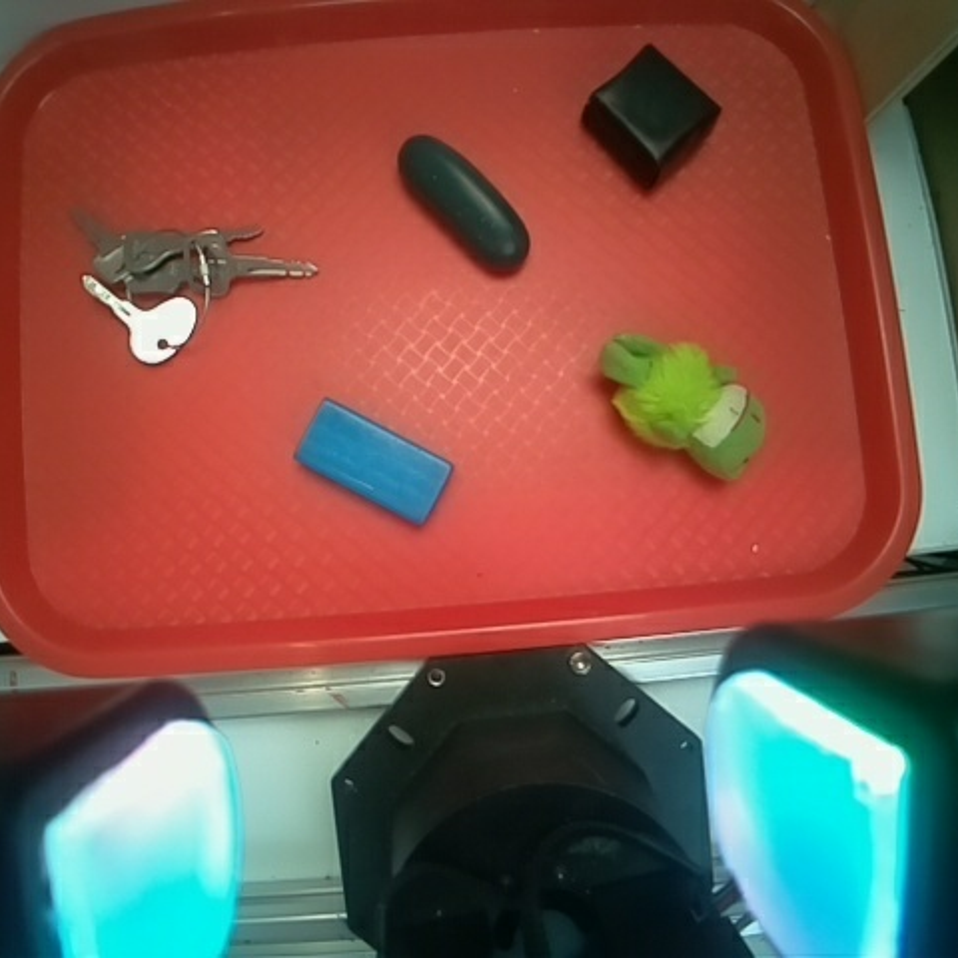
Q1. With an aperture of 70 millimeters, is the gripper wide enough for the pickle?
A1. Yes

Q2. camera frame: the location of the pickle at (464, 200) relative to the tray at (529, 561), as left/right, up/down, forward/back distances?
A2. Left: 29 millimeters, up: 160 millimeters and back: 5 millimeters

